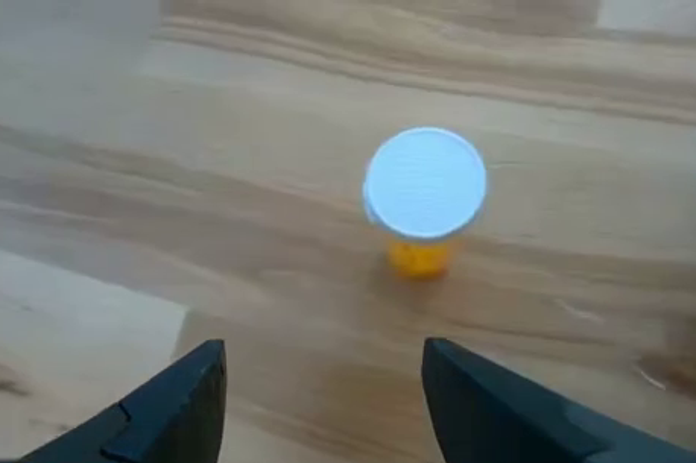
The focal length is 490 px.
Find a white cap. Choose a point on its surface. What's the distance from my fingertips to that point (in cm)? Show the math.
Where the fingertips would meet: at (333, 357), depth ≈ 10.9 cm
White cap: at (426, 169), depth ≈ 11.3 cm
Forward = object depth - fingertip depth = 11.3 - 10.9 = 0.4 cm
Right of the fingertips ≈ 2.2 cm
Down from the fingertips ≈ -4.3 cm
Straight-line distance = sqrt(forward^2 + right^2 + down^2) = sqrt(0.4^2 + 2.2^2 + (-4.3)^2) = 4.8 cm
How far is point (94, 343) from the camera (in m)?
0.20
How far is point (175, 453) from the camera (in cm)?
7.0
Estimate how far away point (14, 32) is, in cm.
23.4
